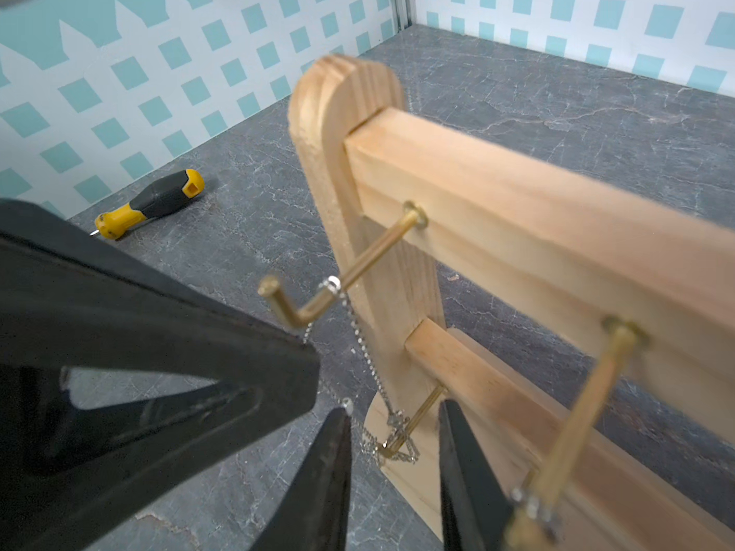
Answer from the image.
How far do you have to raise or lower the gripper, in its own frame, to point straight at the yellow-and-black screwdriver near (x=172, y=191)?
3.6 cm down
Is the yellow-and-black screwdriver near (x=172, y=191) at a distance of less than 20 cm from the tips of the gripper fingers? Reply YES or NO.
NO
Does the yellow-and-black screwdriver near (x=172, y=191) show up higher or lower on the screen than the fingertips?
higher
